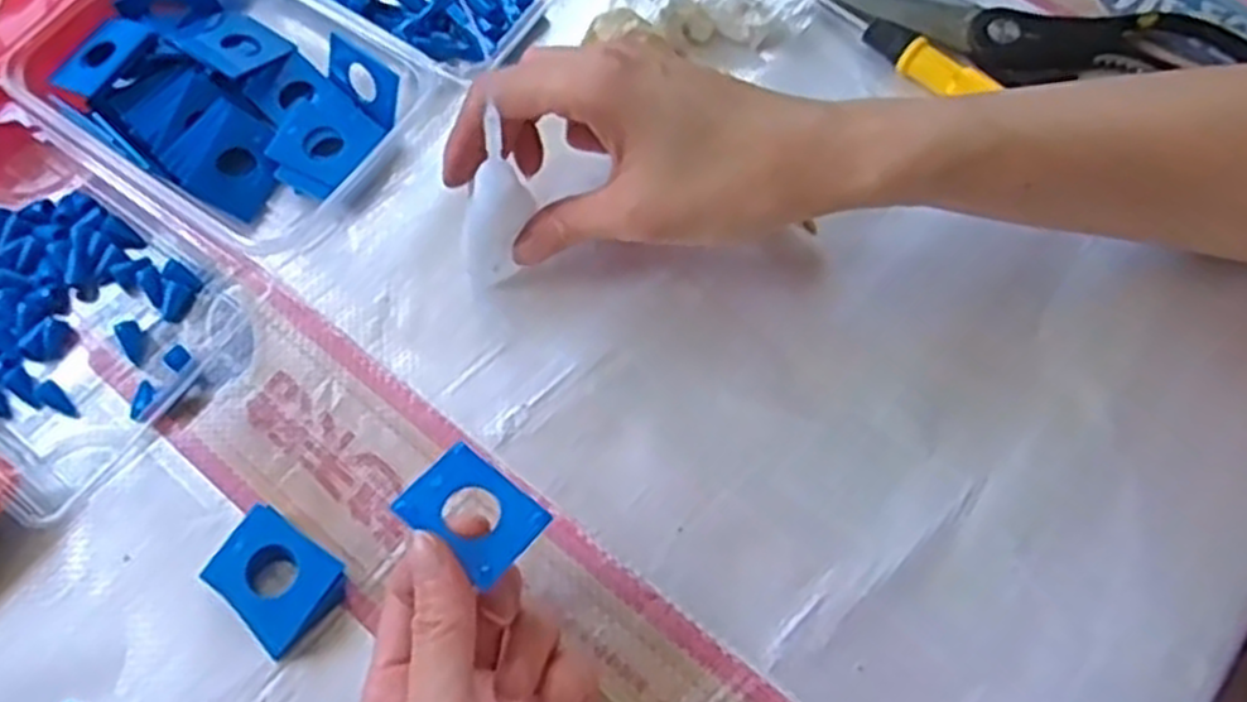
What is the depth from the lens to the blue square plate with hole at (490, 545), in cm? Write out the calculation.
Edge pixels: (426, 470), (520, 556)
Actual size across the line of sight ≈ 4.0 cm
Size in the image = √((520 - 426)² + (556 - 470)²) = 127 px
Focal length ≈ 1010 px
Distance = focal length × actual size / size in the image = 1010 × 4.0 / 127 = 31.8 cm
